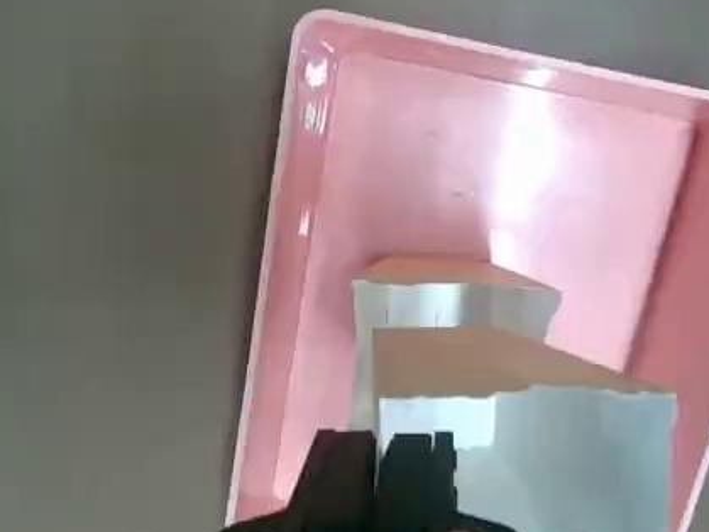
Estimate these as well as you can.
Please determine how far apart point 401,226 and point 691,397 are. Measure in cm. -> 19.2 centimeters
Point 351,271 is how far from point 679,277, in cm? -> They're about 19.9 centimeters apart.
Point 351,271 — depth, in cm? -> I'd say 41.2 centimeters.
is point 679,277 closer than 90 centimeters to the camera
(Y/N) -> Y.
From this vantage point, how far off is point 691,397, in cm? -> 33.9 centimeters.
80 centimeters: is point 29,190 farther than that from the camera? (Y/N) -> N.
What's the 3D distance point 141,288 to point 29,190, in cm? -> Somewhere around 8.8 centimeters.
